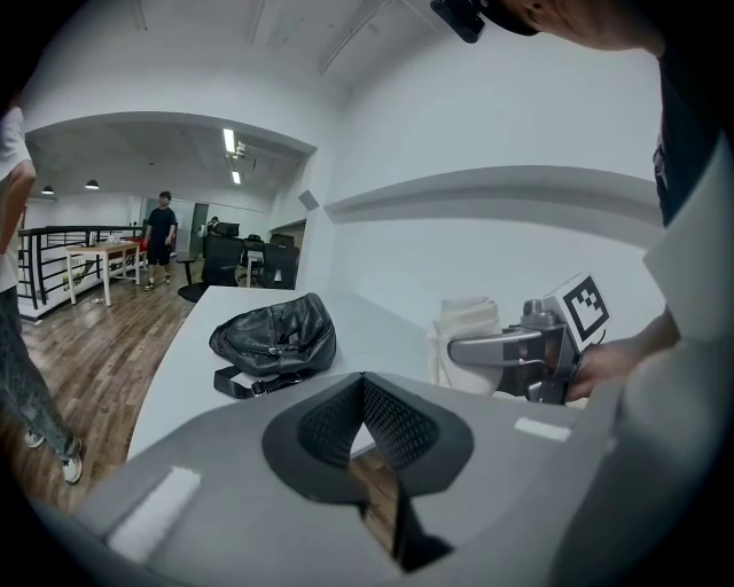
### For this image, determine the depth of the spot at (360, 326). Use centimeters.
75.2 cm, roughly.

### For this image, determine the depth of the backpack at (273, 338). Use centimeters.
40.4 cm, roughly.

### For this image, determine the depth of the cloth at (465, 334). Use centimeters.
17.9 cm, roughly.

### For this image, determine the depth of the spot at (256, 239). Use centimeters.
374.7 cm, roughly.

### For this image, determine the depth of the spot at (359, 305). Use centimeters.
105.6 cm, roughly.

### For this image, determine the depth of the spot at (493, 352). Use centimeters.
15.0 cm, roughly.

